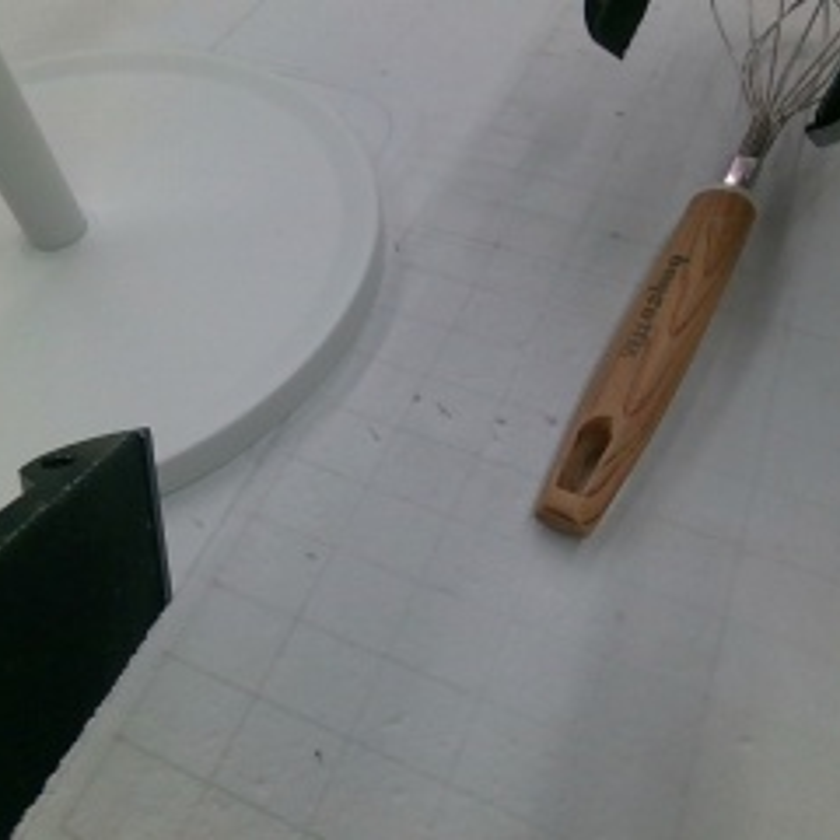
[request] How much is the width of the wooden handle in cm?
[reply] 2.1
